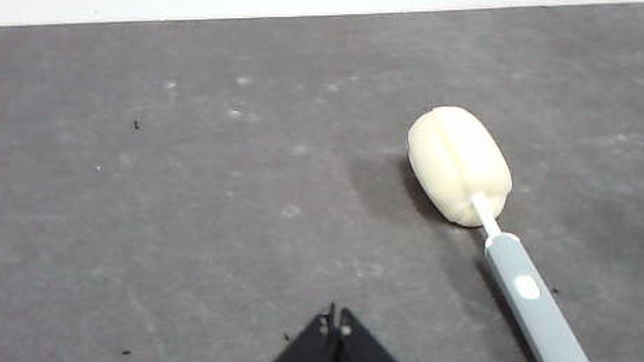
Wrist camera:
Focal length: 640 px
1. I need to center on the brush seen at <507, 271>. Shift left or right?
Right
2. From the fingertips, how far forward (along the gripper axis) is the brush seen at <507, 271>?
18.0 cm
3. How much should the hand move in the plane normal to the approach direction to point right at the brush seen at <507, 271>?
8.9 cm to the right, 7.7 cm down
